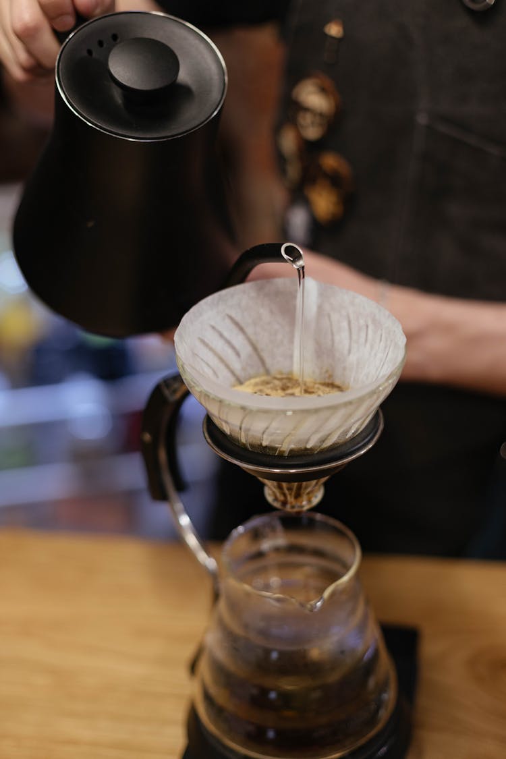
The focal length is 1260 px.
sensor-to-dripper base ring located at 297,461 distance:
24.8 inches.
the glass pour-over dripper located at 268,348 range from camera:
27.5 inches.
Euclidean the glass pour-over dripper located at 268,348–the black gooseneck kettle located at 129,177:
4.8 inches.
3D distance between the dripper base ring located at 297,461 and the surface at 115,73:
9.0 inches.
